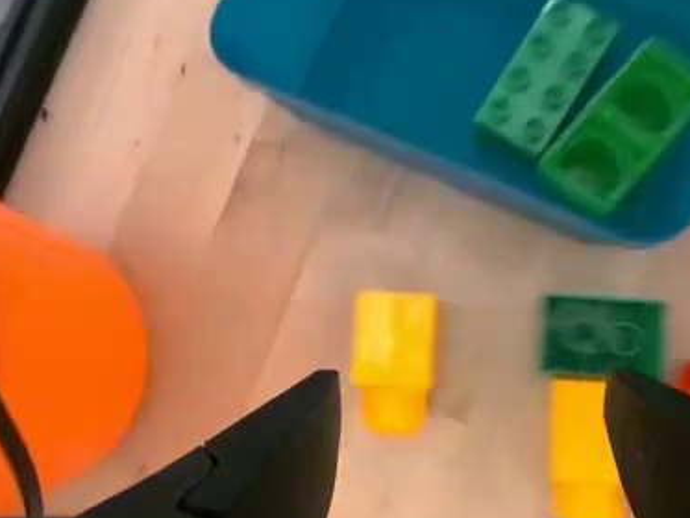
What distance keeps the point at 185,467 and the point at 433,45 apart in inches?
9.75

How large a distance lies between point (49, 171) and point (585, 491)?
0.288 meters

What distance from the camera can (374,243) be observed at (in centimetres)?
27.1

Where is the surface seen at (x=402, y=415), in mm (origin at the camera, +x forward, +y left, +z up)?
(231, -23, -61)

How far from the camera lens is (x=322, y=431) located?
91 millimetres

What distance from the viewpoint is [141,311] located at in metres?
0.291

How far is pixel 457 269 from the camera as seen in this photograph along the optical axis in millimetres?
260

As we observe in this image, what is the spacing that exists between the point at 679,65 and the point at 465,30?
0.321ft

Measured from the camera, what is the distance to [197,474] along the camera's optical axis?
0.068m

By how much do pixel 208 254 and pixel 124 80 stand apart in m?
0.100

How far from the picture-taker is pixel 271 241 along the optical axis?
11.13 inches

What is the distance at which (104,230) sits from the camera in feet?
0.998

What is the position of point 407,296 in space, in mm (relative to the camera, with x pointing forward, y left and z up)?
(233, -25, -15)

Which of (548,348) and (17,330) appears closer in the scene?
(17,330)

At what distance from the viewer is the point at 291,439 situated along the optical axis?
0.078m

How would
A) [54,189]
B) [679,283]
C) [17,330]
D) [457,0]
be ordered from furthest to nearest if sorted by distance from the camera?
[54,189] → [457,0] → [679,283] → [17,330]

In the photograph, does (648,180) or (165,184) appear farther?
(165,184)

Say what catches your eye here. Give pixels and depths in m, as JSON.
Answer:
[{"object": "teal tray", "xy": [391, 37], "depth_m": 0.283}]
